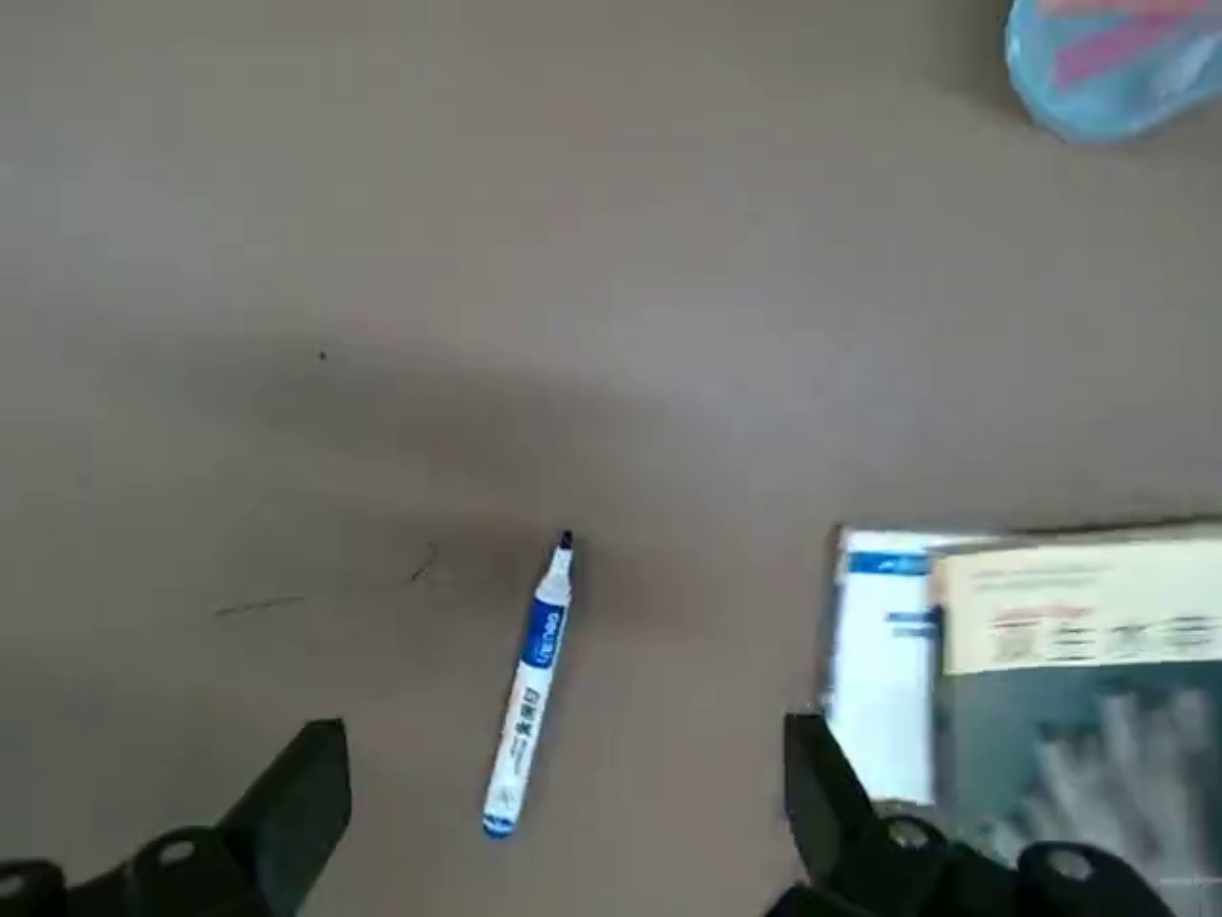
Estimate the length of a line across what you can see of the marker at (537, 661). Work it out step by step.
True size ≈ 13.7 cm
Edge pixels: (495, 837), (569, 531)
Size in pixels = √((569 − 495)² + (837 − 531)²) = 315 px
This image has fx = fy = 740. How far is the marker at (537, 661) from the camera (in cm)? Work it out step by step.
Distance from the camera = focal length × true size / size in pixels = 740 × 13.7 / 315 = 32.2 cm
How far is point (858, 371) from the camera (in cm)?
31.0
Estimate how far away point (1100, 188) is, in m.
0.30
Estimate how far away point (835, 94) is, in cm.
30.1
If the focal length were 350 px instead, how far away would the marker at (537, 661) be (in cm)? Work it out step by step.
Distance from the camera = focal length × true size / size in pixels = 350 × 13.7 / 315 = 15.2 cm
